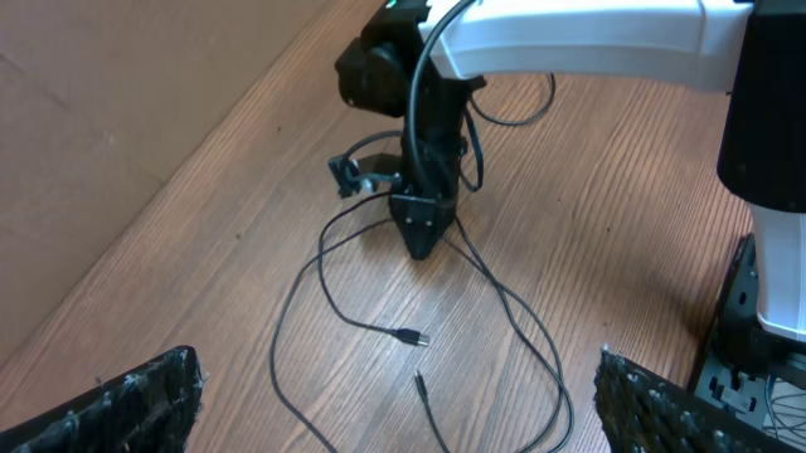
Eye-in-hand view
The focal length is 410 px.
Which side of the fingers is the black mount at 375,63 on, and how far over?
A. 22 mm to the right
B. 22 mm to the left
B

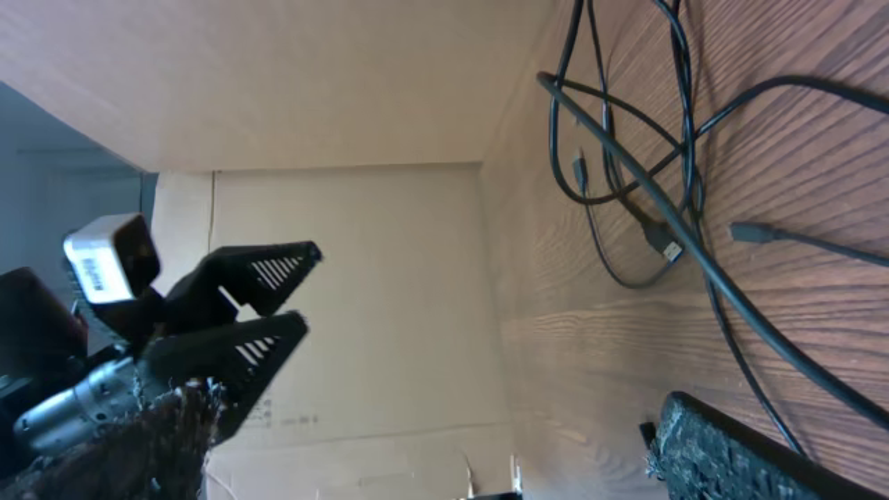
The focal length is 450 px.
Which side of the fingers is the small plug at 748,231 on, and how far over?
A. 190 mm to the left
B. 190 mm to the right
B

